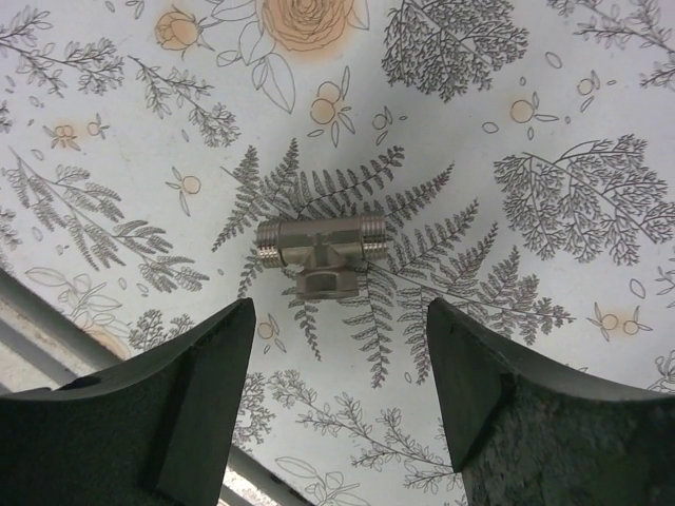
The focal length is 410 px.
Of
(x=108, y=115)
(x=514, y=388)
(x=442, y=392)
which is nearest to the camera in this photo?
(x=514, y=388)

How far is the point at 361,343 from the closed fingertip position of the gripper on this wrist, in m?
0.041

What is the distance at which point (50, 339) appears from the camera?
0.656 feet

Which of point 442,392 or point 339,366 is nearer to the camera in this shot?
point 442,392

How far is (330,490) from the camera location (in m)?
0.195

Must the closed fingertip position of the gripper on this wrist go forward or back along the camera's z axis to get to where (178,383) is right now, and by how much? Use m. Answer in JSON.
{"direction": "back", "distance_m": 0.066}

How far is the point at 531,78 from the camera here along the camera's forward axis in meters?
0.163

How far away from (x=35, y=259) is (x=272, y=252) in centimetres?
12.2

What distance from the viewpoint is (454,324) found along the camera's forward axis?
11.5 centimetres

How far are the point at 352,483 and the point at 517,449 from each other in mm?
143

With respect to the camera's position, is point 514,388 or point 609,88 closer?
point 514,388

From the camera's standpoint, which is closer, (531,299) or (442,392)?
(442,392)

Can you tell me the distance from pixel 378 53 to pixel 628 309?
14.9 centimetres

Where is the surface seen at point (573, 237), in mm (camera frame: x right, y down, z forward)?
(96, -8, 169)

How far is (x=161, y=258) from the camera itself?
0.189 m

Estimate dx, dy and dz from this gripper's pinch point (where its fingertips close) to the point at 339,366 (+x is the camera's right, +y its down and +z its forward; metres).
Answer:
(0.000, 0.030, 0.037)

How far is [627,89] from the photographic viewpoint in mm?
160

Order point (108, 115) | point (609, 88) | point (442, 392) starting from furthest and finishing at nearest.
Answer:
1. point (108, 115)
2. point (609, 88)
3. point (442, 392)

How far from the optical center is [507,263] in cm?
17.3

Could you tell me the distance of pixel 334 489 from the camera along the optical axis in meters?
0.195

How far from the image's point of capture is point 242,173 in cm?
18.0

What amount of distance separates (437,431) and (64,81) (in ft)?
0.754

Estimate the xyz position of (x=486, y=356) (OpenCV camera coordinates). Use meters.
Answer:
(0.032, 0.022, 0.091)

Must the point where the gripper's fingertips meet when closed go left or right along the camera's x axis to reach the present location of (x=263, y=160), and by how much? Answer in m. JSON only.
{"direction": "left", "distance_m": 0.033}

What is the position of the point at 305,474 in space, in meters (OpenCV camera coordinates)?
(-0.017, 0.103, 0.195)

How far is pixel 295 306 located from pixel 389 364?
0.049 meters

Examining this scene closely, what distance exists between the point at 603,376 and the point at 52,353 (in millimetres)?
256
